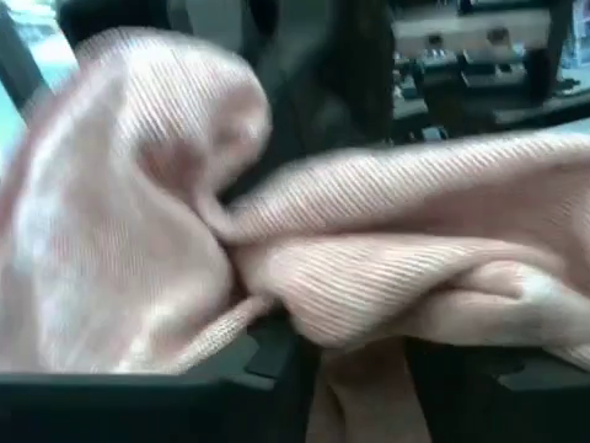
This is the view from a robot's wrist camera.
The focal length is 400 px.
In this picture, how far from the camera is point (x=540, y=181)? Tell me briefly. Estimated at 6.9 cm.
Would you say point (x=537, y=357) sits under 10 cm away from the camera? Yes.
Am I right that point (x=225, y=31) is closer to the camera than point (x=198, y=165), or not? No.
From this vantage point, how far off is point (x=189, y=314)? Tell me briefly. Somewhere near 8.0 cm.
